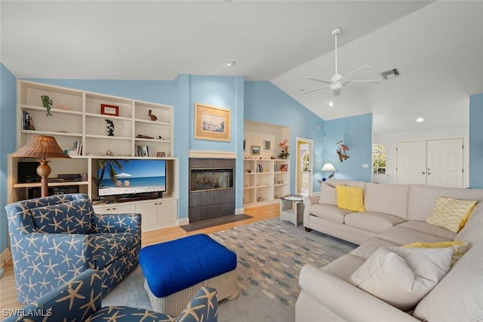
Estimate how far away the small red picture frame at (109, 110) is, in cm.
347.3
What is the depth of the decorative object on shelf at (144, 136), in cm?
373.4
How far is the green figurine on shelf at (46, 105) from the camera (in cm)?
287.5
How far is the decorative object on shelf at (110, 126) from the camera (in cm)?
352.5
